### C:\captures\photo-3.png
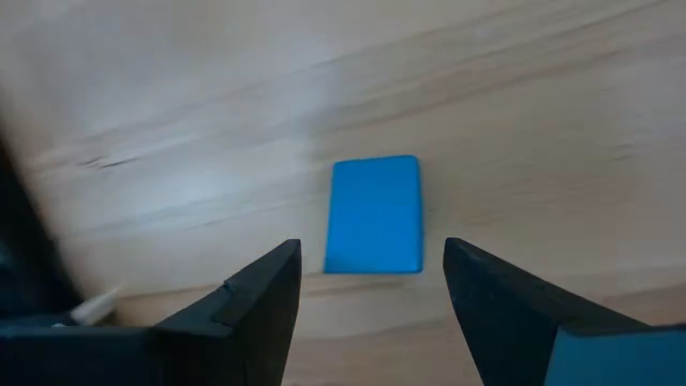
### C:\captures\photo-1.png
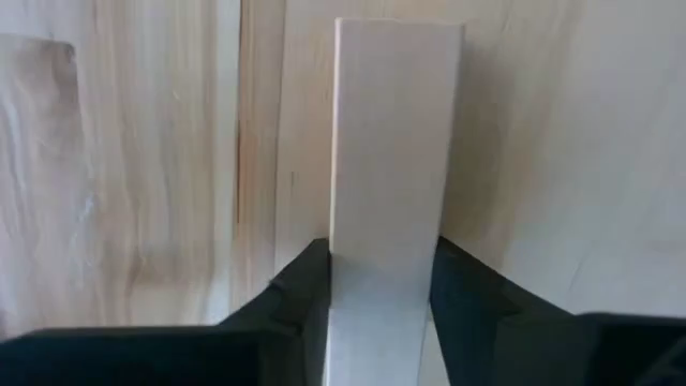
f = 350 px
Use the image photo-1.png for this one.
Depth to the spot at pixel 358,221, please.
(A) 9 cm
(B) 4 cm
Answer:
A
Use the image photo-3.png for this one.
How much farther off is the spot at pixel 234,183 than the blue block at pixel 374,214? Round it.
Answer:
3 cm
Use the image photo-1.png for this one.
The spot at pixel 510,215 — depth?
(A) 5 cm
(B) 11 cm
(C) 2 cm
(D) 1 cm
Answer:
B
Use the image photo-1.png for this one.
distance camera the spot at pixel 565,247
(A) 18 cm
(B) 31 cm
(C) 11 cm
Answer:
C
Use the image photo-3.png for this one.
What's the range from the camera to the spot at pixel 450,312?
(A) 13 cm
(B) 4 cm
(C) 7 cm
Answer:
A
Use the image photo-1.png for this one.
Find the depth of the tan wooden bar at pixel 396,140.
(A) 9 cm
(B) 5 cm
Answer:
A
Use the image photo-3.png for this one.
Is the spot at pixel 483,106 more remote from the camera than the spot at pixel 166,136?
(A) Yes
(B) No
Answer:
B
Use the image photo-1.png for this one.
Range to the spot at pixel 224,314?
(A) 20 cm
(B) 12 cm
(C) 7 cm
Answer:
B
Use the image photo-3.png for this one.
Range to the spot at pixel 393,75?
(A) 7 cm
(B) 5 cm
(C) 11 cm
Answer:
C
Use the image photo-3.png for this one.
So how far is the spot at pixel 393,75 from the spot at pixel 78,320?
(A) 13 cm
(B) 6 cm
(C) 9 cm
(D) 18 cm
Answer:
D
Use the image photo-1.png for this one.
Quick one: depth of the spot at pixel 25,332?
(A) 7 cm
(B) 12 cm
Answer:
B
